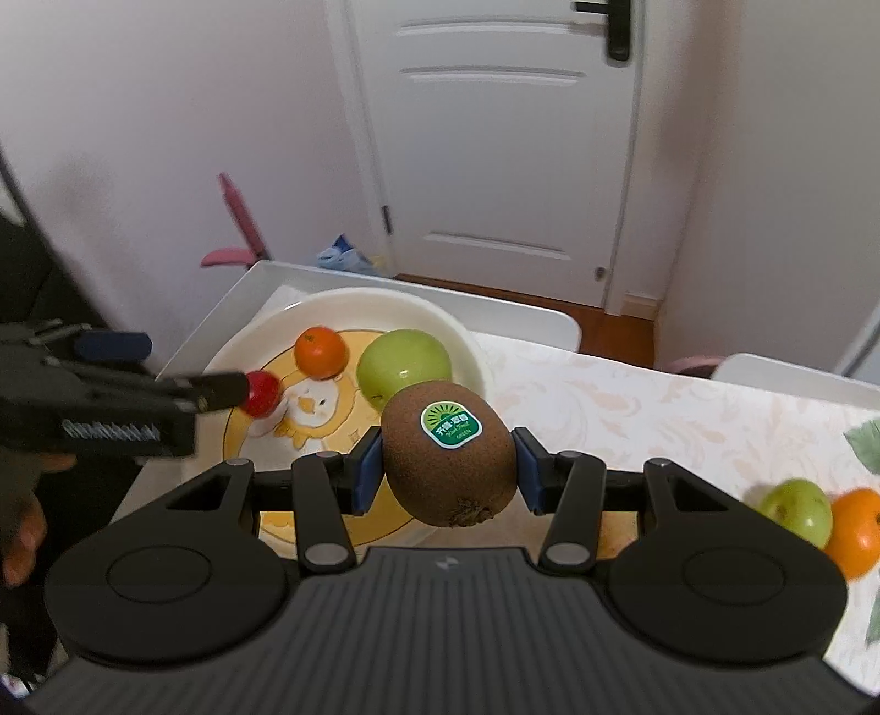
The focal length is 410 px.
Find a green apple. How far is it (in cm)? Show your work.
Position in the image: (404, 358)
Edges: (357, 384), (443, 345)
Size in the image = √((443 − 357)² + (384 − 345)²) = 94 px
Real size ≈ 5.4 cm
Distance from the camera = focal length × real size / size in the image = 410 × 5.4 / 94 = 23.6 cm
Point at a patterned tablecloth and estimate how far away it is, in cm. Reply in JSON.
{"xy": [632, 407], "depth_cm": 24.5}
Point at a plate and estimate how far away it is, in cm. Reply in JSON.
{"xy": [384, 300], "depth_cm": 28.8}
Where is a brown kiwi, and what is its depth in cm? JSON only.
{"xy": [449, 456], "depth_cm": 11.6}
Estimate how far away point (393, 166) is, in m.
1.191
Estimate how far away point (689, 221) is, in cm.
95.2
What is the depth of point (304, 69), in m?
0.853
